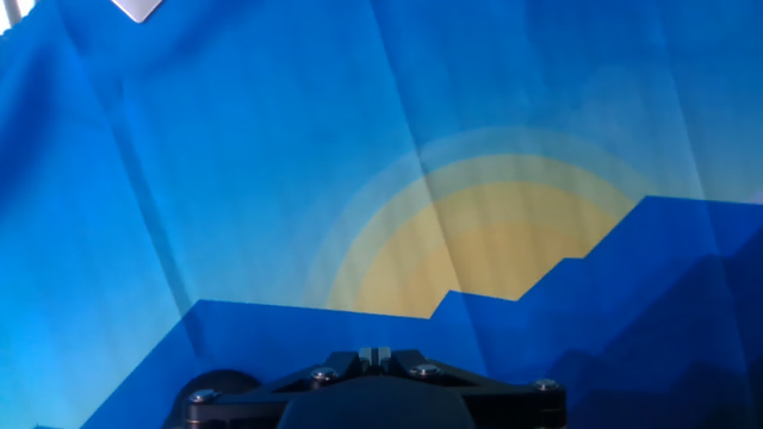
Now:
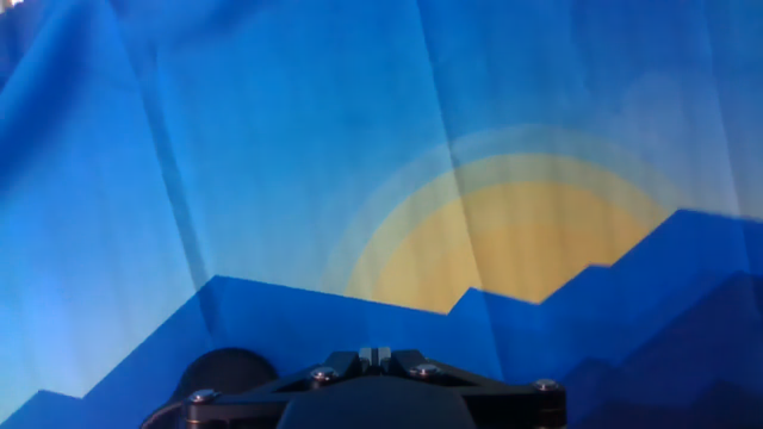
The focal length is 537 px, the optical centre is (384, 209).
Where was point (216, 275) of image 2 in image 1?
[200, 300]
